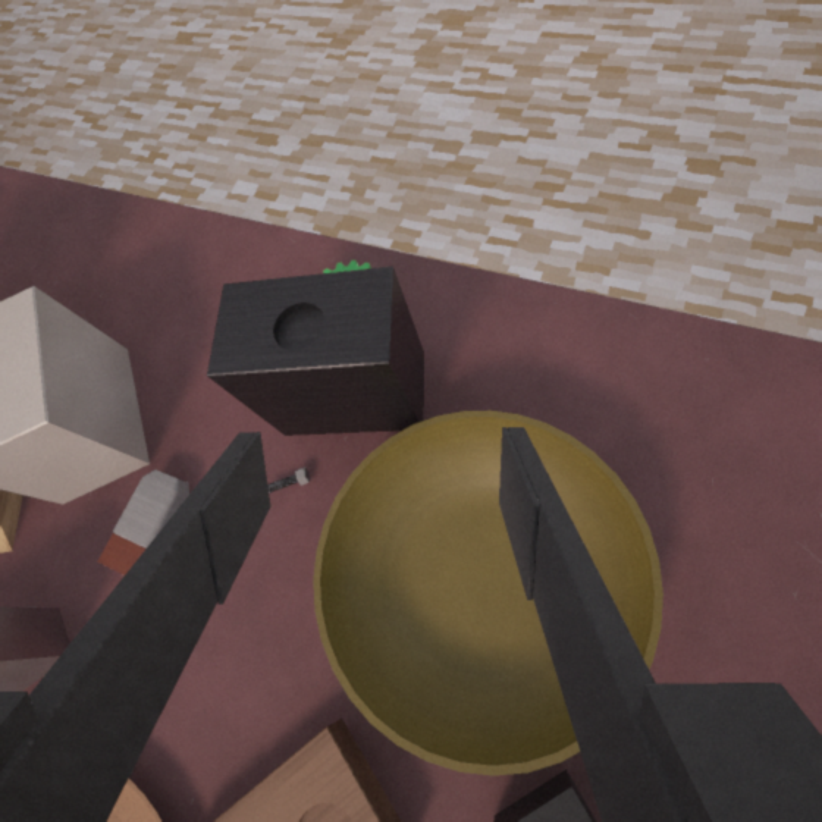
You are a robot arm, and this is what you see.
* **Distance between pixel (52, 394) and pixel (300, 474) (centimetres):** 12.1 centimetres
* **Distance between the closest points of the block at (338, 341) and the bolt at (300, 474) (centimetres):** 1.9 centimetres
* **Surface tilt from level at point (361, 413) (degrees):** 90 deg
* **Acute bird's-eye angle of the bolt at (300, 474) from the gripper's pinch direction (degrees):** 17 deg
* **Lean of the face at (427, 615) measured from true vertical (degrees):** 90 deg
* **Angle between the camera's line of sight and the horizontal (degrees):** 66 deg
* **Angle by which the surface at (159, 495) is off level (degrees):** 1 deg
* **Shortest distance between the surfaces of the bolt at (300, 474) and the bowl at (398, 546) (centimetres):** 4.0 centimetres
